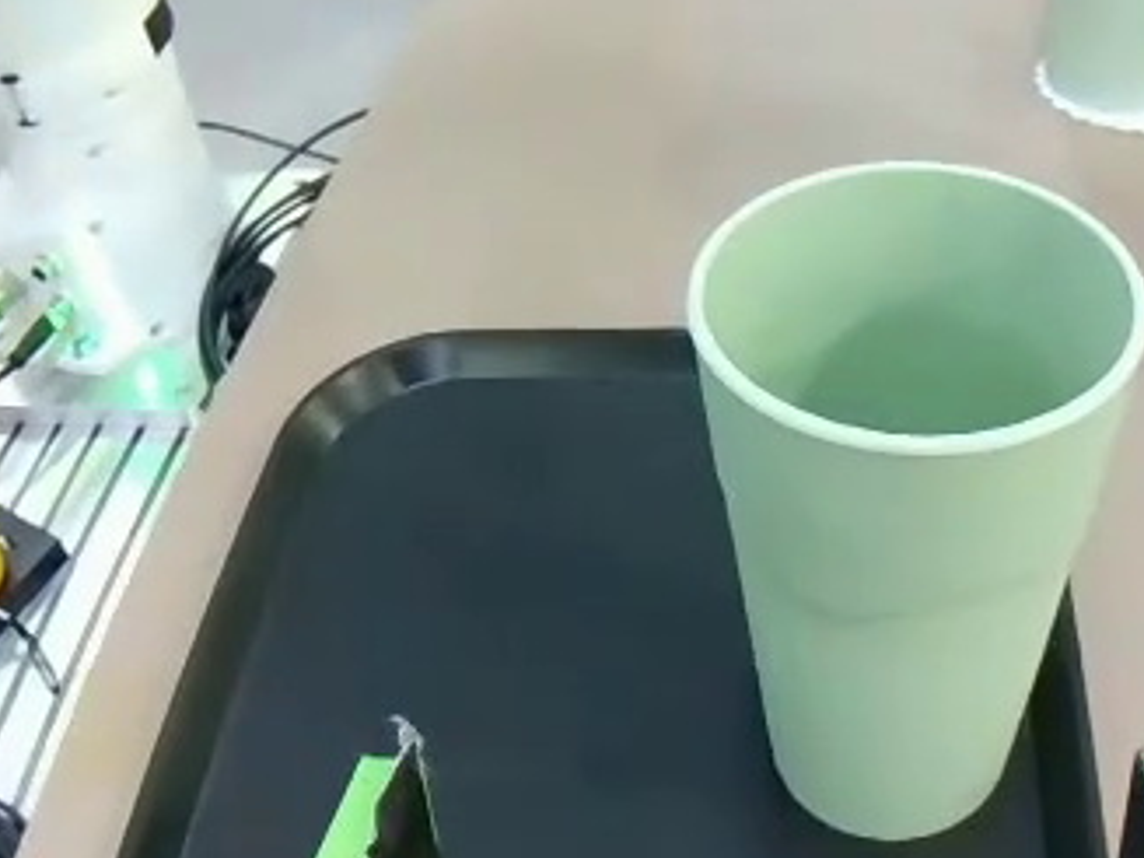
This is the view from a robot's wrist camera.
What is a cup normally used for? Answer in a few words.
Holding drinks
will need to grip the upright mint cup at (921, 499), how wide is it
2.9 inches.
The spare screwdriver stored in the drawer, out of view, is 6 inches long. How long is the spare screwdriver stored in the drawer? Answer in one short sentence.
The spare screwdriver is 6 inches long.
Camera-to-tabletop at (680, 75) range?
24.6 inches.
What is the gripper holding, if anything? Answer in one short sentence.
The gripper does not appear to be holding anything.
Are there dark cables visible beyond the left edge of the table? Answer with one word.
Yes
